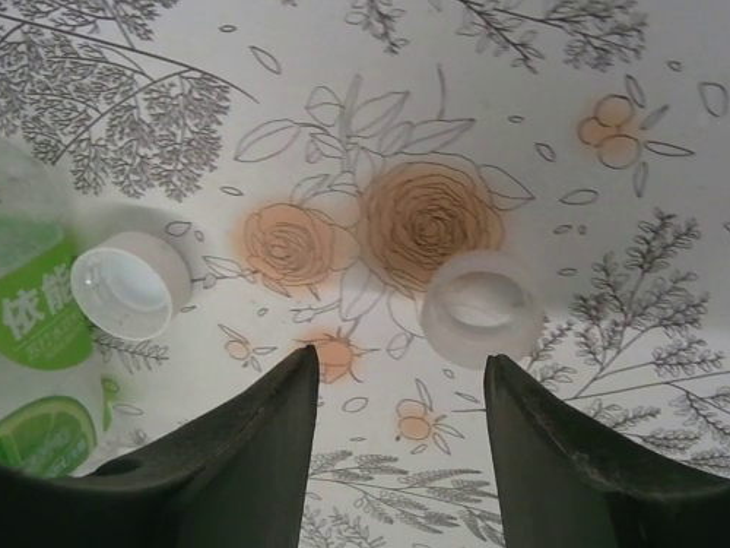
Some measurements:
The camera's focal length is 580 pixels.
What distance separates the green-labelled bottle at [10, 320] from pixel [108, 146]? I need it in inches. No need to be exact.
Roughly 2 in in a straight line.
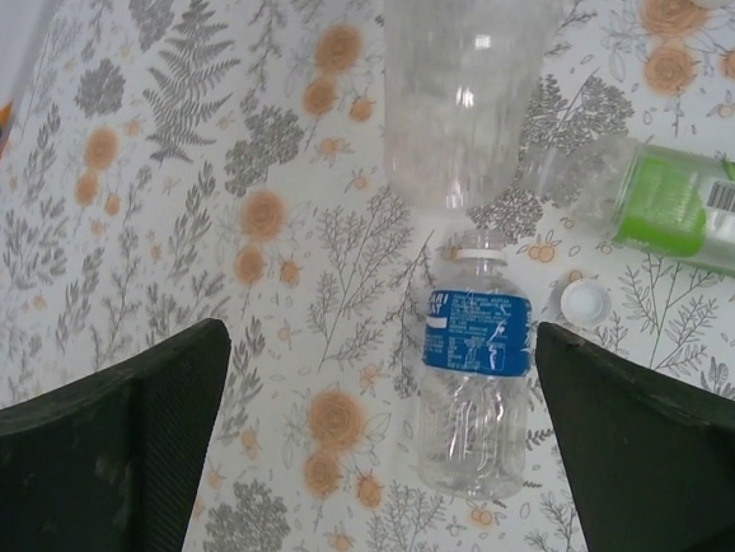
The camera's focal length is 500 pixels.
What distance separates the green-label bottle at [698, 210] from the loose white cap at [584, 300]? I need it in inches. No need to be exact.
Roughly 3 in in a straight line.
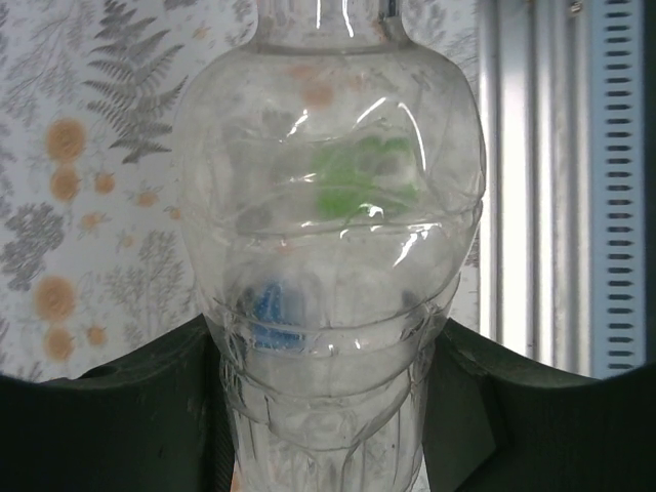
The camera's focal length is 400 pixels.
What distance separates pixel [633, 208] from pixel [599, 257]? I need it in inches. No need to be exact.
Roughly 2 in in a straight line.
